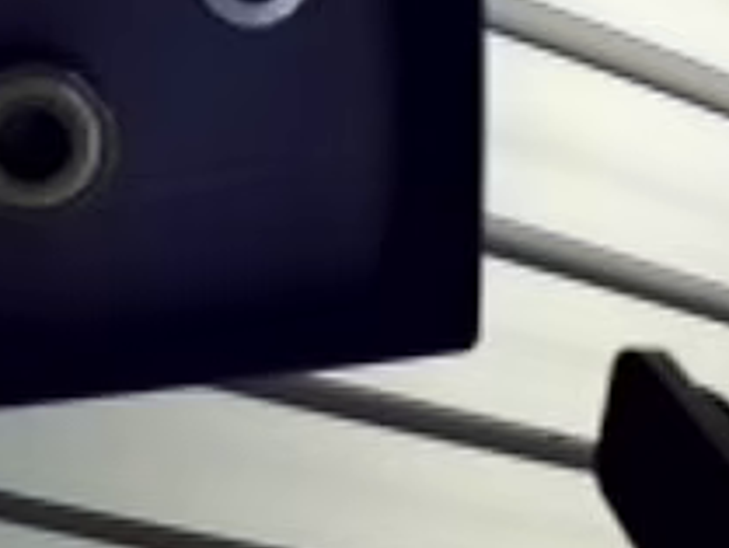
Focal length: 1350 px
How far off is the bearing seen at column 33, row 134 from pixel column 605, row 158? No need to be exact. Answer in a sentence.
Answer:
The straight-line distance between pixel column 605, row 158 and the bearing seen at column 33, row 134 is 5 inches.
What's the distance to the bearing seen at column 33, row 134 from the camera position? No need to be exact. Answer in a sentence.
Answer:
The bearing seen at column 33, row 134 has a depth from the camera of 10 inches.
Would you say pixel column 517, row 260 lies more than 30 inches from where the camera is? (yes/no)
Answer:
no
What distance separates pixel column 664, row 214 from the camera? No need to be exact. Answer in a sentence.
Answer:
The z-distance from the camera to pixel column 664, row 214 is 13 inches.
Camera distance of pixel column 605, row 158? No need to be exact. Answer in a sentence.
Answer:
In this image, the depth of pixel column 605, row 158 is roughly 12 inches.
Give the 3D distance separating pixel column 207, row 75 and pixel column 490, row 148. No need to be exact. Answer in a sentence.
Answer:
Pixel column 207, row 75 and pixel column 490, row 148 sit about 3 inches from each other.
Give me the depth of pixel column 490, row 148. No need to be exact. Answer in a sentence.
Answer:
In this image, the depth of pixel column 490, row 148 is roughly 12 inches.
Estimate the distance from the camera to pixel column 207, row 75. No need to be exact. Answer in a sentence.
Answer:
Pixel column 207, row 75 sits 11 inches from the camera.
